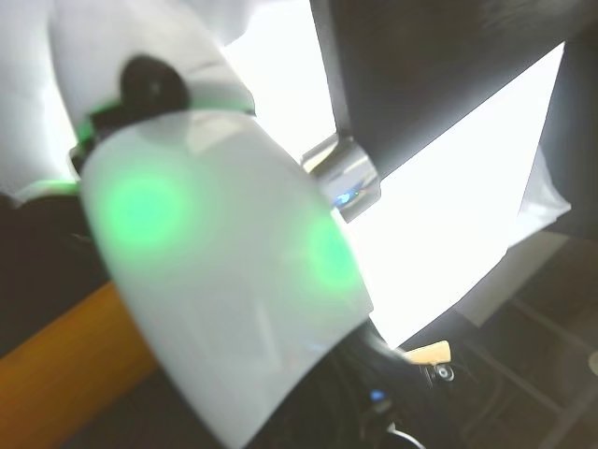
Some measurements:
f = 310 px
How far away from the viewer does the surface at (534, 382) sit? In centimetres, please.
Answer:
Close to 190.7 centimetres.
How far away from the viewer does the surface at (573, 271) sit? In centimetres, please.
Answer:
Close to 199.4 centimetres.
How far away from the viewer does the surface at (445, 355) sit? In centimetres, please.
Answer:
Close to 34.5 centimetres.
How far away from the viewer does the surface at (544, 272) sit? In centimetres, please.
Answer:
Close to 204.0 centimetres.
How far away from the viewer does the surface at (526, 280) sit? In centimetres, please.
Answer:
Close to 205.4 centimetres.
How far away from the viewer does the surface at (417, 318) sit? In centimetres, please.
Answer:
Close to 67.5 centimetres.
